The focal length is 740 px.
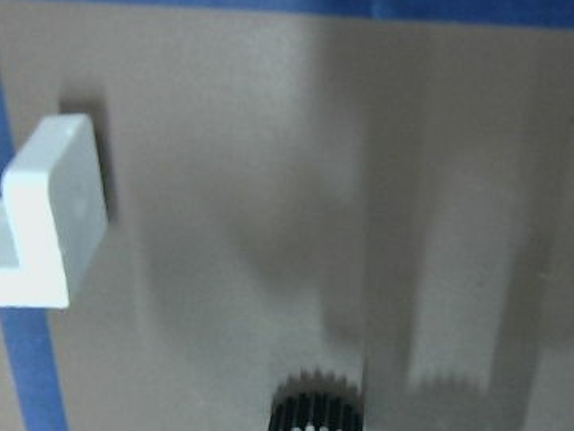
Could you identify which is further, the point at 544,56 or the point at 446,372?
the point at 446,372

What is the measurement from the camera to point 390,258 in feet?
0.483

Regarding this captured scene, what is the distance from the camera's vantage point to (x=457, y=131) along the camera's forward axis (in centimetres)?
13.4

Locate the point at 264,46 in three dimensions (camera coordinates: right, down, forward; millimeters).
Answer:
(-4, -29, 133)

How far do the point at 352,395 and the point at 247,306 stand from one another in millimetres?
32

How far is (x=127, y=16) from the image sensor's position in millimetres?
133

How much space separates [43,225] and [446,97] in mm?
71

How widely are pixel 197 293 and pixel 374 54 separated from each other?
0.061m

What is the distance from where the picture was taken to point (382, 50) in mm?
130

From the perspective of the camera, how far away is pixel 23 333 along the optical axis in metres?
0.164

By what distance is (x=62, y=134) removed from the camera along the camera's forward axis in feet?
0.431

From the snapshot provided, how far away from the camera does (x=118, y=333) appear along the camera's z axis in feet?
0.531

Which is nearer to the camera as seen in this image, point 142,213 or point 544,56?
point 544,56

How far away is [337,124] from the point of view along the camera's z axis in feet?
0.449

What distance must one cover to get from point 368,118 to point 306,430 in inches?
2.64

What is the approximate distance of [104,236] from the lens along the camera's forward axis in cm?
15.2

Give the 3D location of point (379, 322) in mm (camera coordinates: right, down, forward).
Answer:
(19, 22, 154)

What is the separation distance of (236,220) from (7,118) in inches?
1.77

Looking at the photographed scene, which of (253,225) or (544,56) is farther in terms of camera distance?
(253,225)

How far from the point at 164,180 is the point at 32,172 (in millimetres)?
30

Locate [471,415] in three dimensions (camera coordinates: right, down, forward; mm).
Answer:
(42, 46, 162)
